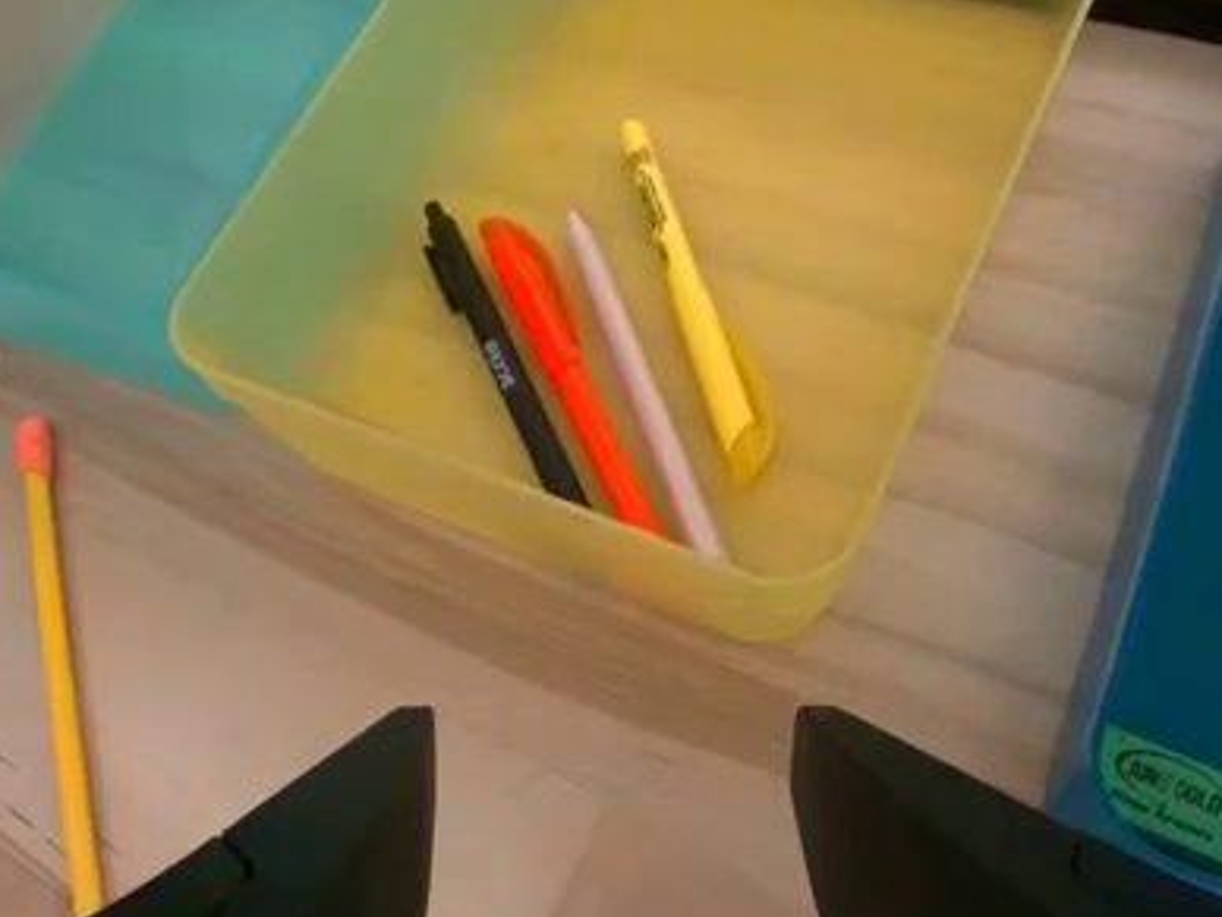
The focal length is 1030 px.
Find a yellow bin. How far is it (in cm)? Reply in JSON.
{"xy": [839, 108], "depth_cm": 33.9}
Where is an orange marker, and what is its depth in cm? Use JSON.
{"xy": [524, 266], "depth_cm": 32.6}
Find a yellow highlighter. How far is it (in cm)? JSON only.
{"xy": [725, 370], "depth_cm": 29.8}
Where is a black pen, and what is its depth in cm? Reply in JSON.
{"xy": [448, 253], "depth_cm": 33.5}
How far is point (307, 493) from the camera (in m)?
0.323
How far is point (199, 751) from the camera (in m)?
0.296
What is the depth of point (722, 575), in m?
0.219
